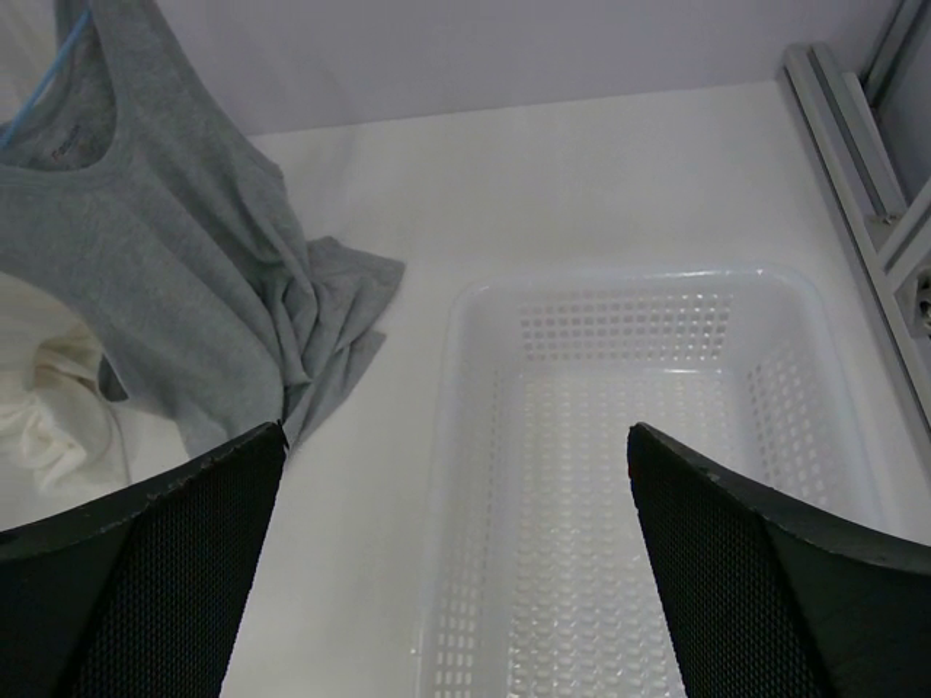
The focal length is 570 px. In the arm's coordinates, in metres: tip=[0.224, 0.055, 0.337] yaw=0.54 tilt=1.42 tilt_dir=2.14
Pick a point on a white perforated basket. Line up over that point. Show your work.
White perforated basket: at (541, 602)
Spot straight below the gripper: (541, 603)
Offset right in the picture ≈ 0.000 m
Offset up in the picture ≈ 0.000 m
Picture right, in the arm's axes = (cos(yaw), sin(yaw)) = (cos(0.54), sin(0.54)) = (0.858, 0.514)
Picture up, in the arm's axes = (-sin(yaw), cos(yaw)) = (-0.514, 0.858)
Move = offset right × picture right + offset up × picture up = 0.000 × (0.858, 0.514) + 0.000 × (-0.514, 0.858) = (0.000, 0.000) m
Target = tip + move = (0.224, 0.055) + (0.000, 0.000) = (0.224, 0.055) m
Length of the move = √(0.000² + 0.000²) = 0.000 m
Lined up before the move (within 0.02 m)? 0.000 < 0.02, so yes
